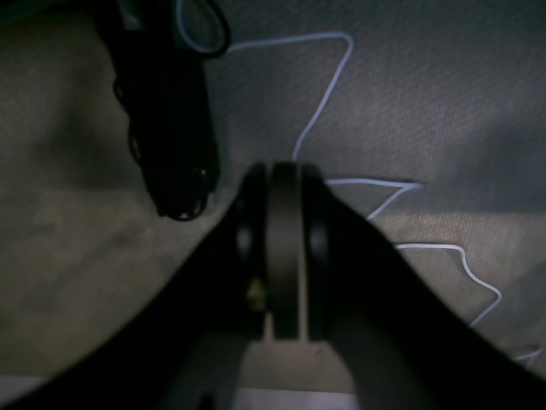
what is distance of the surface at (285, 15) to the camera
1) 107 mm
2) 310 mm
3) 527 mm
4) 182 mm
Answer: 3
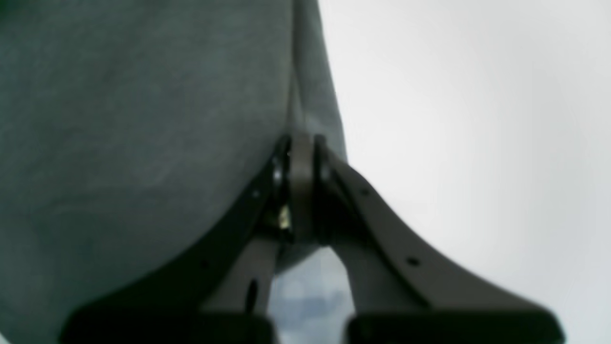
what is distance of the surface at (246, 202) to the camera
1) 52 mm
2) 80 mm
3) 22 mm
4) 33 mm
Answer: 2
